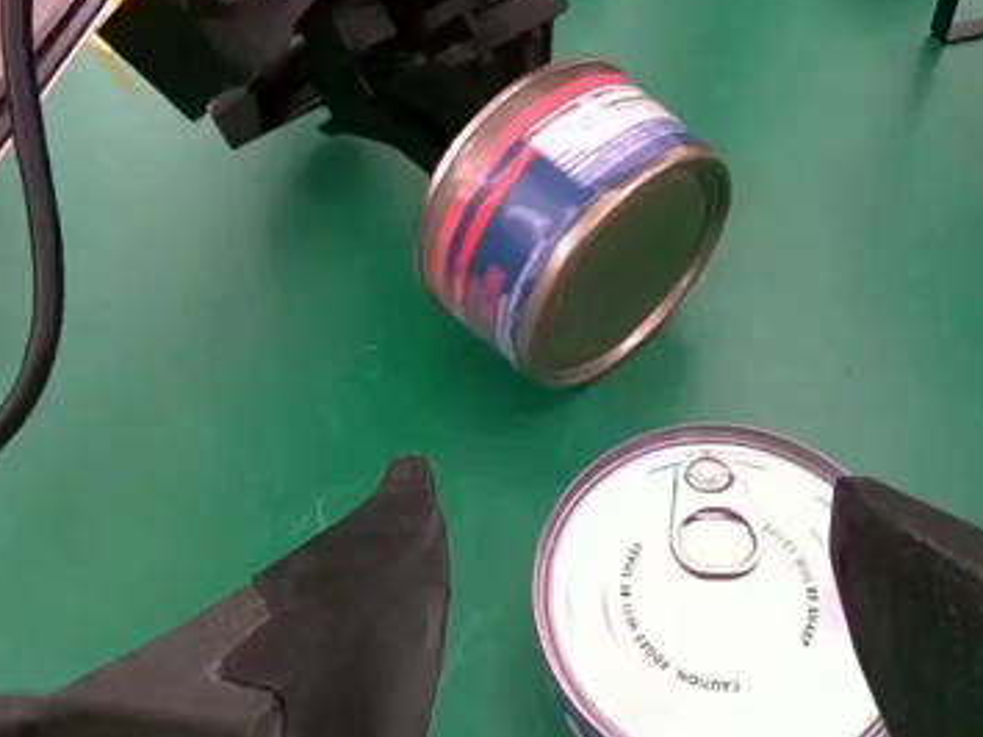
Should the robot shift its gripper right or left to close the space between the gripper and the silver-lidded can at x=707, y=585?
right
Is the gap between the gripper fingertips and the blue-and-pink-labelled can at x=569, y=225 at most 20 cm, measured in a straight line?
Yep.
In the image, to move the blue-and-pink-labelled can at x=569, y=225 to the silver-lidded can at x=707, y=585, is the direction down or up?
down
